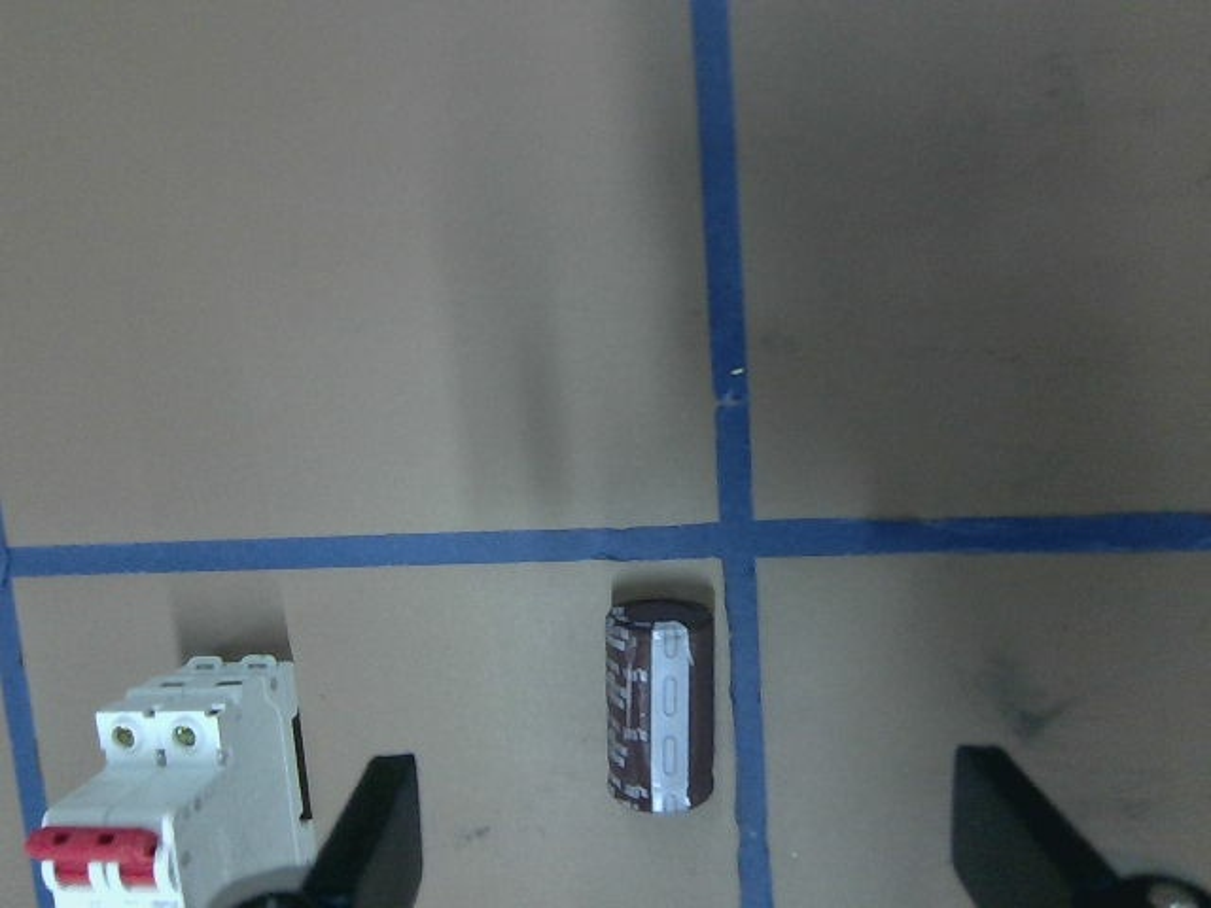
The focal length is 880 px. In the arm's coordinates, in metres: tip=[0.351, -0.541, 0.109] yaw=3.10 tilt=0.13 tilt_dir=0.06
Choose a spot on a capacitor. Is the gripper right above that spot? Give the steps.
Capacitor: at (657, 638)
Where the gripper would land: (695, 628)
Offset right in the image ≈ -0.011 m
Offset up in the image ≈ -0.001 m
Image right, in the arm's axes = (cos(yaw), sin(yaw)) = (cos(3.10), sin(3.10)) = (-0.999, 0.042)
Image up, in the arm's axes = (-sin(yaw), cos(yaw)) = (-0.042, -0.999)
Move = offset right × image right + offset up × image up = -0.011 × (-0.999, 0.042) + (-0.001) × (-0.042, -0.999) = (0.011, 0.001) m
Target = tip + move = (0.351, -0.541) + (0.011, 0.001) = (0.362, -0.540) m
Distance to move = √(0.011² + 0.001²) = 0.011 m
Lined up (within 0.02 m)? 0.011 < 0.02, so yes
